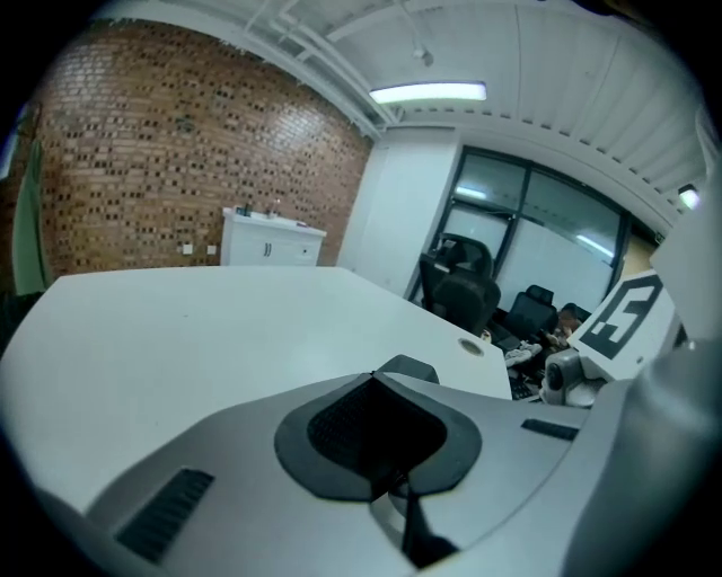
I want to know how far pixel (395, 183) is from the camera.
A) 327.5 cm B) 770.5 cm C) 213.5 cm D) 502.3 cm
C

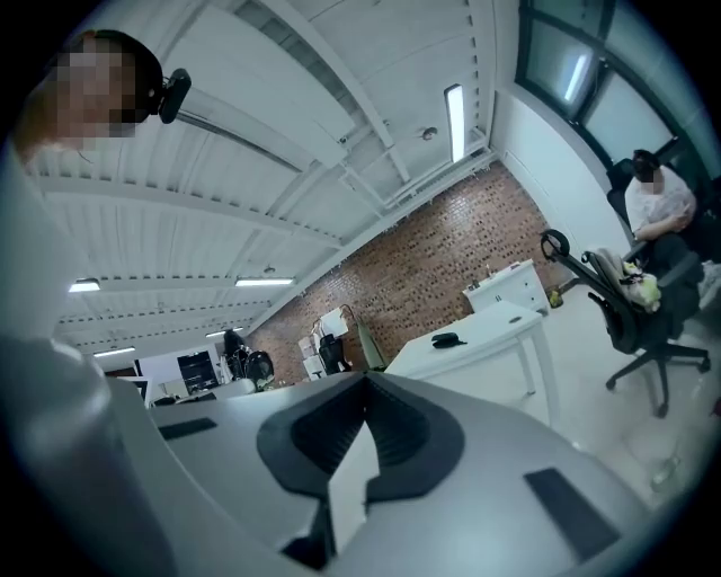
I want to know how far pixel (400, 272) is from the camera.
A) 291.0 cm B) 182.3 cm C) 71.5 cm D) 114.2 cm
A

